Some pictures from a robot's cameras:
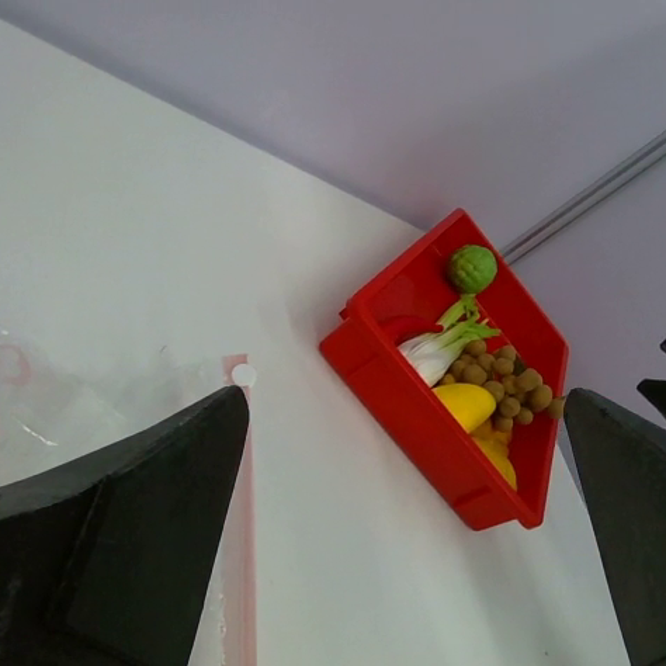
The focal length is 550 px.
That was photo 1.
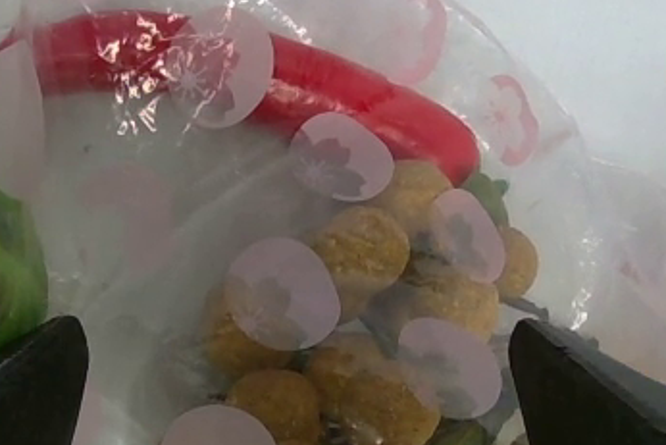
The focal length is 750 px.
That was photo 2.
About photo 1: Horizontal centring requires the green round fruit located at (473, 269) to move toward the left.
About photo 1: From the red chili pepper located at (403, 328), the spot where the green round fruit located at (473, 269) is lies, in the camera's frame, 97 mm right, 88 mm up and 167 mm forward.
